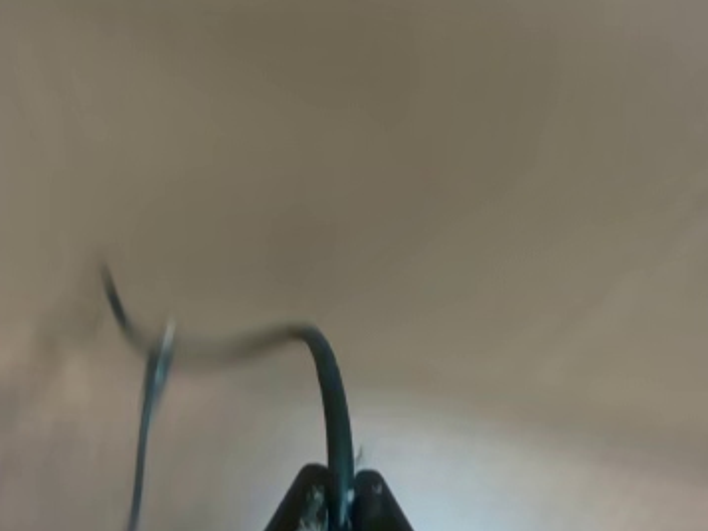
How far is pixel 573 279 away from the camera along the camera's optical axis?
253 mm

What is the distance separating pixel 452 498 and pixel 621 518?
96mm

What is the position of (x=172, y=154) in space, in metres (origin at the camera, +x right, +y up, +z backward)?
(-0.064, 0.039, -0.225)

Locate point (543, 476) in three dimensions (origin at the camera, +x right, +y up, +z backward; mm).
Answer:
(106, -118, -361)

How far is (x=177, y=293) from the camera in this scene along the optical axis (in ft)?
1.02

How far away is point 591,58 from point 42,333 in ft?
1.05

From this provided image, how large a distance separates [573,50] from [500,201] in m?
0.06

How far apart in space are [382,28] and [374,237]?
0.299 feet

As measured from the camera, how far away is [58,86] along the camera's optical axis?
209 mm

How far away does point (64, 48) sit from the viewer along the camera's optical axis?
7.78 inches

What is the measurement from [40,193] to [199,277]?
0.245 feet

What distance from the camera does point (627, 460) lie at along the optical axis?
0.37 m

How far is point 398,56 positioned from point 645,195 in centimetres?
9.3

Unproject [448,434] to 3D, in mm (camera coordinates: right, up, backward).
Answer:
(53, -96, -365)

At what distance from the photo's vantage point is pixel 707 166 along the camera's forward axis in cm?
19.3

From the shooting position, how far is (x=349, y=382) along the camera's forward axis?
0.37 meters

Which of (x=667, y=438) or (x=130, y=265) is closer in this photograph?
(x=130, y=265)

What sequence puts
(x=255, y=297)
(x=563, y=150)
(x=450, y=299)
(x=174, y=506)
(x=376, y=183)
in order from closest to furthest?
(x=563, y=150) → (x=376, y=183) → (x=450, y=299) → (x=255, y=297) → (x=174, y=506)

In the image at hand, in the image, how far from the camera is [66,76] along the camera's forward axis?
8.11 inches

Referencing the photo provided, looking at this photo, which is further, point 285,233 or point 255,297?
point 255,297

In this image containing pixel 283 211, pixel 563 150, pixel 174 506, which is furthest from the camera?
pixel 174 506

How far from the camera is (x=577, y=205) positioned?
21.6cm

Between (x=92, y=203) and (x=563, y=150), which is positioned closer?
(x=563, y=150)
